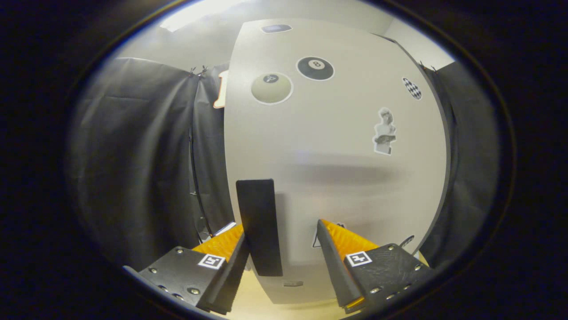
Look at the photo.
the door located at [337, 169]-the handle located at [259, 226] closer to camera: the handle
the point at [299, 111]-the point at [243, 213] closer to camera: the point at [243, 213]
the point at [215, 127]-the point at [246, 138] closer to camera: the point at [246, 138]
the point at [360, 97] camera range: 13.8 centimeters
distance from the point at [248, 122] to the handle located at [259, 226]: 11.4 centimeters
